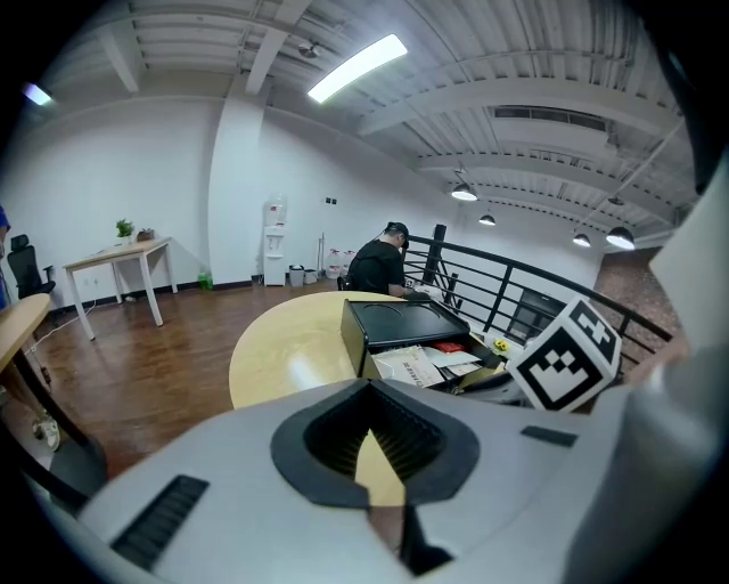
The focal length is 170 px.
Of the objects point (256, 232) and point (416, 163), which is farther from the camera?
point (416, 163)

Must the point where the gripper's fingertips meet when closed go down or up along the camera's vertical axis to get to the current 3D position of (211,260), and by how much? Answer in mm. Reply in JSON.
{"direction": "up", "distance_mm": 496}

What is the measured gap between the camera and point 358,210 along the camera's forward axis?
10.154 ft

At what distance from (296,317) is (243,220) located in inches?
89.47

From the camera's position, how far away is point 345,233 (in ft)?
10.22

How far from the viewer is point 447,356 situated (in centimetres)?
28.0

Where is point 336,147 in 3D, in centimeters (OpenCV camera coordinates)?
(-51.3, -245.8, 234.2)

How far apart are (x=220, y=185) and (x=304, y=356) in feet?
8.19

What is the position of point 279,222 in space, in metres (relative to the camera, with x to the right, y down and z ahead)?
(-1.209, -0.993, 2.129)

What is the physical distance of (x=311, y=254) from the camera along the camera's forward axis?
283.2 cm

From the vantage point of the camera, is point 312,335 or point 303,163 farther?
point 303,163

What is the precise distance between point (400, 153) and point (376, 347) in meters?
4.26

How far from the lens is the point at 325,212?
8.920 feet

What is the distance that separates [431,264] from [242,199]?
3051mm

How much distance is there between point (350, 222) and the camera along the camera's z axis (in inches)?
121.90

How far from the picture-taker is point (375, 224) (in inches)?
136.38

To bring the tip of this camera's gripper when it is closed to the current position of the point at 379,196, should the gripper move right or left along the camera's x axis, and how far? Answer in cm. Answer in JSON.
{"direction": "right", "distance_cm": 24.9}

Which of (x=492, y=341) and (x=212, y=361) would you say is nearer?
(x=212, y=361)

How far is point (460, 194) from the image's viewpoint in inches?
106.43

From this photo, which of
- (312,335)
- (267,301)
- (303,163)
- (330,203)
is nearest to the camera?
(312,335)

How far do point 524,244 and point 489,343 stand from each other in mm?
4781

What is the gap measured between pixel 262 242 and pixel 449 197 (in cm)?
543.7

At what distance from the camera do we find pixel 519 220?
4.07m

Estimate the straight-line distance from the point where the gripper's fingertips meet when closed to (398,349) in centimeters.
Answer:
16.8

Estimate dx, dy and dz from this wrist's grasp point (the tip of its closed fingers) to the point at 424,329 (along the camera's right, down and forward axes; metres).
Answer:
(0.101, 0.012, 0.208)

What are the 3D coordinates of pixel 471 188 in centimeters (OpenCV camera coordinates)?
(189.5, -194.5, 258.8)

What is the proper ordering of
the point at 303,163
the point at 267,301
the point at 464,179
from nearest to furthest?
the point at 267,301 → the point at 303,163 → the point at 464,179
